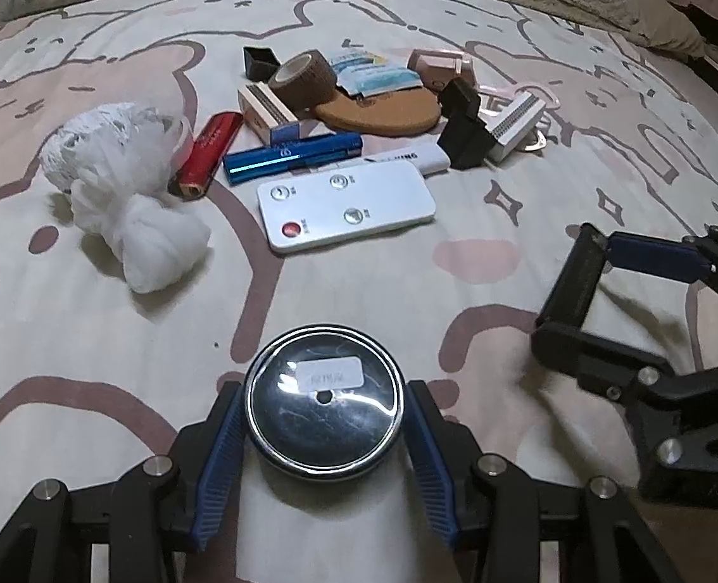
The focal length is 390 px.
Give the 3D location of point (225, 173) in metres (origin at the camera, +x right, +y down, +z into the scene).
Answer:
(-0.074, -0.067, 0.201)

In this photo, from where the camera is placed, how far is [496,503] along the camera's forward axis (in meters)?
0.067

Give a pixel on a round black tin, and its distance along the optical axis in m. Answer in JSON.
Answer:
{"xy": [323, 407], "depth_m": 0.107}

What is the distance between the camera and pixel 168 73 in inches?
10.80

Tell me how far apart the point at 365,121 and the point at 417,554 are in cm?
22.9

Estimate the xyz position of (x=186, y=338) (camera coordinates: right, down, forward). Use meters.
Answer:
(-0.067, 0.018, 0.140)

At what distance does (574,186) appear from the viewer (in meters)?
0.238

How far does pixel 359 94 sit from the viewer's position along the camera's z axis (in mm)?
249

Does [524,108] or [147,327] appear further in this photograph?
[524,108]

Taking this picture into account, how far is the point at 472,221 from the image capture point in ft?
0.646

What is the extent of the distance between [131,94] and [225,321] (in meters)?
0.246

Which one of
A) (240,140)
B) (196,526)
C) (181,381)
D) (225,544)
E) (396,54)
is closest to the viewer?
(196,526)

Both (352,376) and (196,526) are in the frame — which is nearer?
(196,526)

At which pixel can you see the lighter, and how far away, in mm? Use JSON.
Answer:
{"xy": [572, 277], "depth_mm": 145}

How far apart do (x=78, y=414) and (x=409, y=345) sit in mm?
132

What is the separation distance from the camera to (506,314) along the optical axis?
165 mm

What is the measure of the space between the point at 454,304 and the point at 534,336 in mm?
42

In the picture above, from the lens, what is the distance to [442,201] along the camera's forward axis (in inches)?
8.00

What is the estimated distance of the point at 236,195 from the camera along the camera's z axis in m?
0.191
